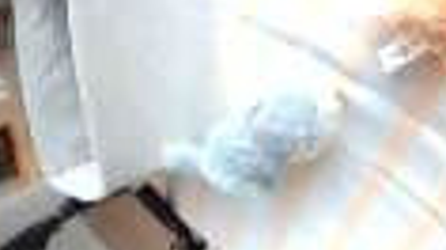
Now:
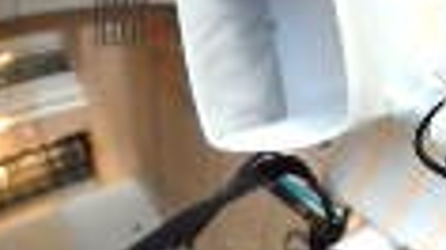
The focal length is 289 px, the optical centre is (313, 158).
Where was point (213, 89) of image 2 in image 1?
[50, 124]
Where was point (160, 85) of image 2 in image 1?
hidden
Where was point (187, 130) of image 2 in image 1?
hidden
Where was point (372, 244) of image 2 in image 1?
out of view
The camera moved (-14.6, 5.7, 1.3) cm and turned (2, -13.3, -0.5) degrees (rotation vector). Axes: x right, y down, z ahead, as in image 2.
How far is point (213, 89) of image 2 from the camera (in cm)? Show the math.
In image 1: (50, 124)
Lens distortion: too large to triangulate
Estimated depth ≈ 37.0 cm
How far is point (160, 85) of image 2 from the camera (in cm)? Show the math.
In image 1: hidden, so can't triangulate
Estimated depth ≈ 248.4 cm
